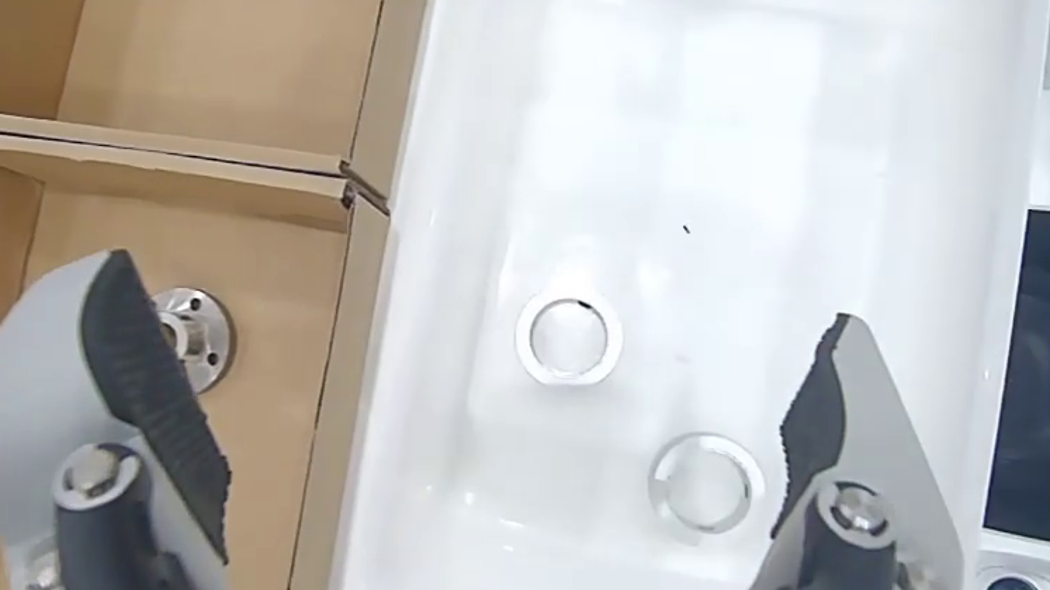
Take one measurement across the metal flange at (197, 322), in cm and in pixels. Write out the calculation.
Physical span ≈ 5.2 cm
Endpoints: (180, 286), (222, 375)
Span in pixels = √((222 − 180)² + (375 − 286)²) = 98 px
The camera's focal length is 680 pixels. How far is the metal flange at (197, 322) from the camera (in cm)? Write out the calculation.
Depth = focal length × physical span ÷ span in pixels = 680 × 5.2 ÷ 98 = 36.1 cm
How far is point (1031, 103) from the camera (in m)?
0.241
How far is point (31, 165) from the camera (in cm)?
32.8
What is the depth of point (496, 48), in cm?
34.4
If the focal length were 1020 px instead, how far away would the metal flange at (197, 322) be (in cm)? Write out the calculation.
Depth = focal length × physical span ÷ span in pixels = 1020 × 5.2 ÷ 98 = 54.1 cm
